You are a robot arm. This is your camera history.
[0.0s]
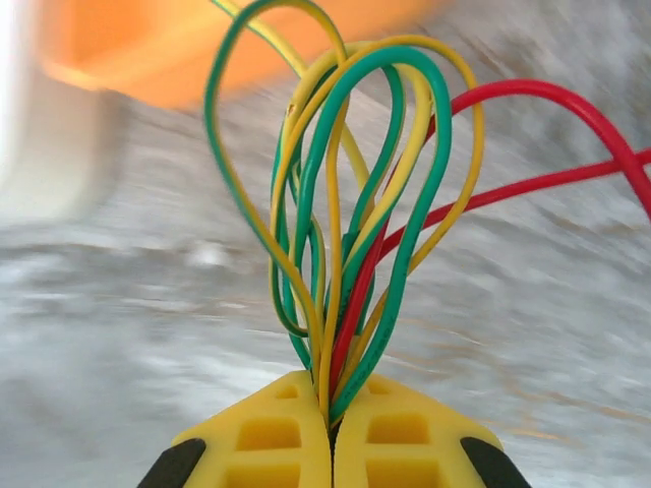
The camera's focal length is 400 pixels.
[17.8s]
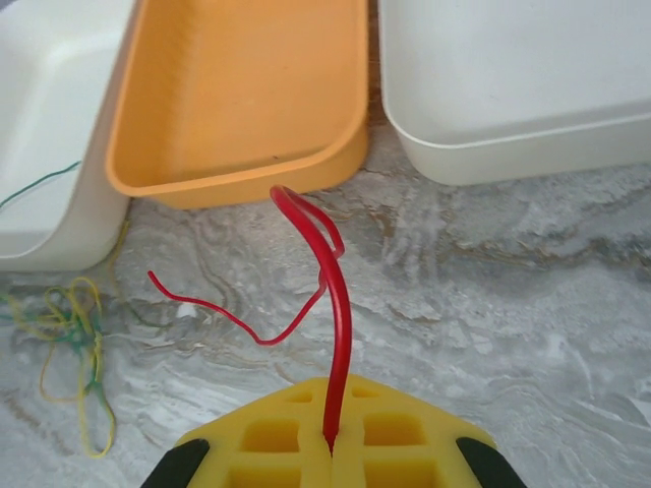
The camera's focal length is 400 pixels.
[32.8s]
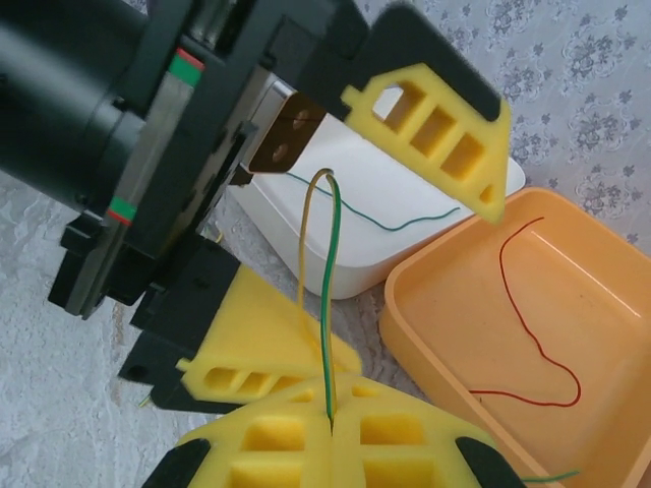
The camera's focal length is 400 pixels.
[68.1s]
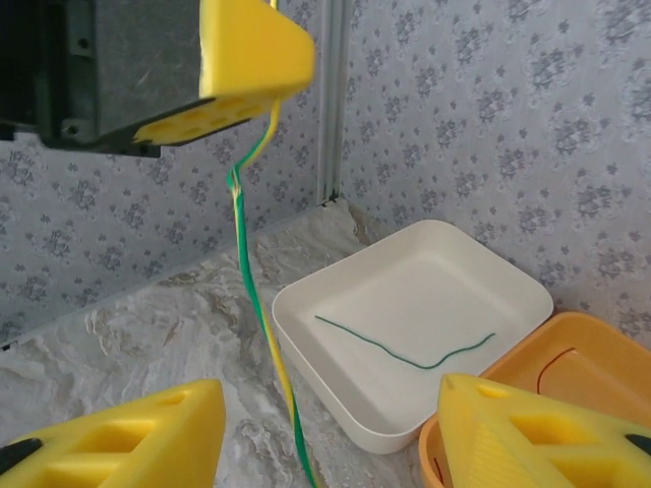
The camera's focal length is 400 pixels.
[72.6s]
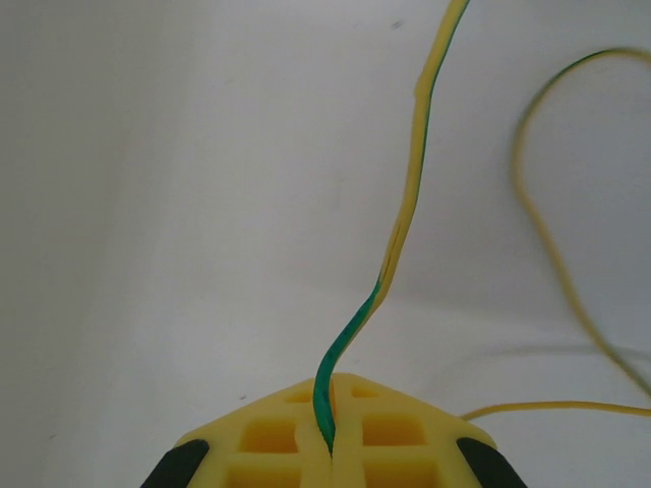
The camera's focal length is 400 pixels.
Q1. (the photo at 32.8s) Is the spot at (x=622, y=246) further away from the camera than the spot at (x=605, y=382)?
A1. yes

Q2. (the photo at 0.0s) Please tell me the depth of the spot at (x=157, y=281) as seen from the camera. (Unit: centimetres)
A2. 26.6

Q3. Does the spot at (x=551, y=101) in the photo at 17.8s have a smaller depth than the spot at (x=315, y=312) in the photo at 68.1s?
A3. yes

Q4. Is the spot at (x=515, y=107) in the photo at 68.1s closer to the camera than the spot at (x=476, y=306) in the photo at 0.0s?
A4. no

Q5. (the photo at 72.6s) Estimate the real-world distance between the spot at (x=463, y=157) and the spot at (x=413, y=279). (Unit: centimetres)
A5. 4.2

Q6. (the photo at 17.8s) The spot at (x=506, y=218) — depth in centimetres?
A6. 30.4

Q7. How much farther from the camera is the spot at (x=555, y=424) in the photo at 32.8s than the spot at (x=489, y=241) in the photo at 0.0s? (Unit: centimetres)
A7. 20.6

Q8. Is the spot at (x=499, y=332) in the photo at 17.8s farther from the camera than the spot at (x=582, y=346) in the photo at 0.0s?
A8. yes

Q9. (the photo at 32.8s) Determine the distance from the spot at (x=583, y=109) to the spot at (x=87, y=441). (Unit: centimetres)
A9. 61.7

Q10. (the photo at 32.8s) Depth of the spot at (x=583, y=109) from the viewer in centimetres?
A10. 48.2

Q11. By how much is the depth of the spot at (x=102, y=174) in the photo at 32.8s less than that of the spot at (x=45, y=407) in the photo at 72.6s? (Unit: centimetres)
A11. 4.7

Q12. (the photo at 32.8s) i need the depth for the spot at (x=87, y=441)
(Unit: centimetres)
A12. 30.1

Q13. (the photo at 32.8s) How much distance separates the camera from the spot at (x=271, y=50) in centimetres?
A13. 7.4

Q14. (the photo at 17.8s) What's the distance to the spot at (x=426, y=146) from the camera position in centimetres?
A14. 26.0

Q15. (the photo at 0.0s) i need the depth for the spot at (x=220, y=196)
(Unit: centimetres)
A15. 25.2

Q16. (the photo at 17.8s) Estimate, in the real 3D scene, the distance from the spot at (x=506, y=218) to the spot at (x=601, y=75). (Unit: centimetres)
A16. 14.1

